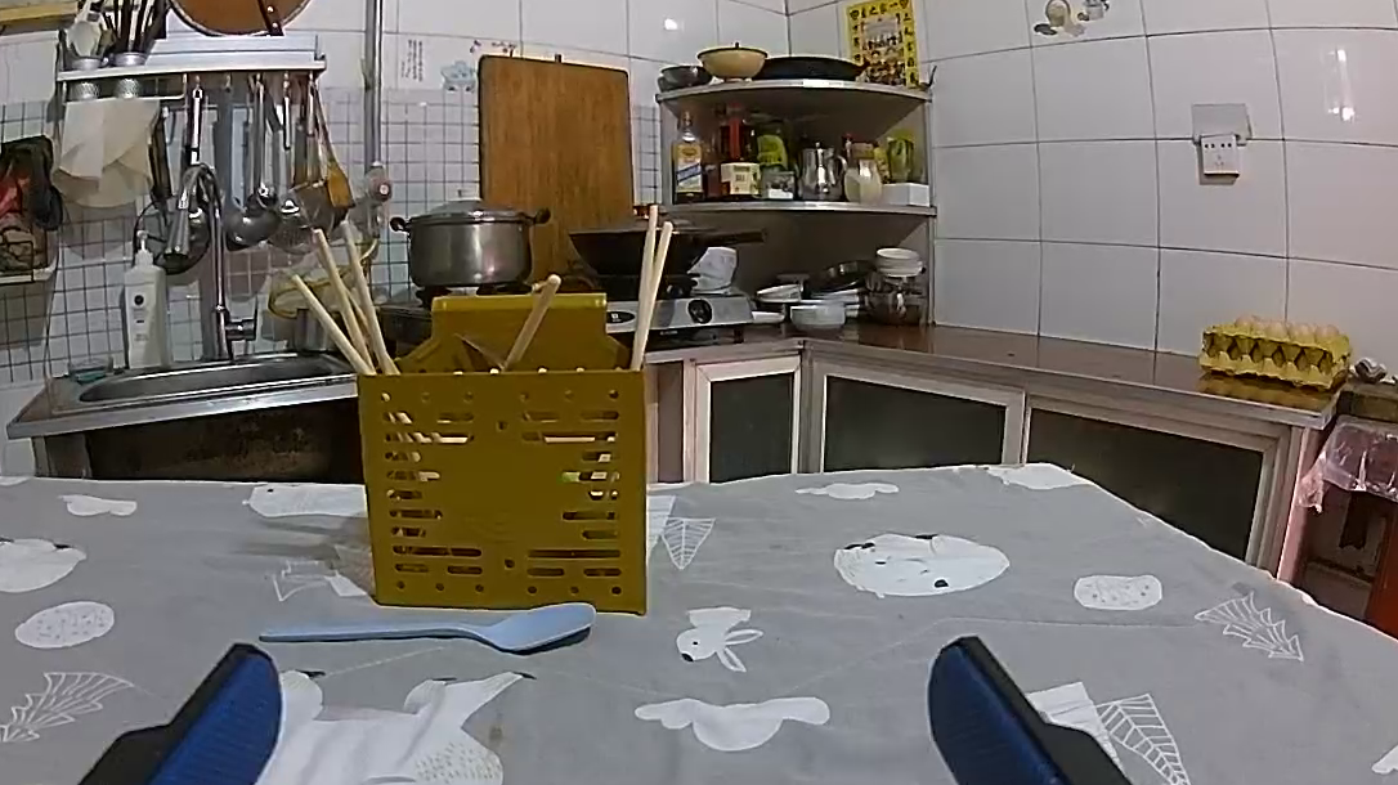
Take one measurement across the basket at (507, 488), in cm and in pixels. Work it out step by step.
True span ≈ 14.7 cm
Edge pixels: (367, 496), (643, 490)
Span in pixels = √((643 - 367)² + (496 - 490)²) = 276 px
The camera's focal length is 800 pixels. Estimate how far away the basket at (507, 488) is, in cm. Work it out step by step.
Distance from the camera = focal length × true span / span in pixels = 800 × 14.7 / 276 = 42.6 cm
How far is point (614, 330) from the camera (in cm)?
149.1
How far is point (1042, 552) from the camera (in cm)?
44.8
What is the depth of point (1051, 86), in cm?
158.7
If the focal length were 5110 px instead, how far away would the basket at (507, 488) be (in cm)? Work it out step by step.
Distance from the camera = focal length × true span / span in pixels = 5110 × 14.7 / 276 = 272.2 cm
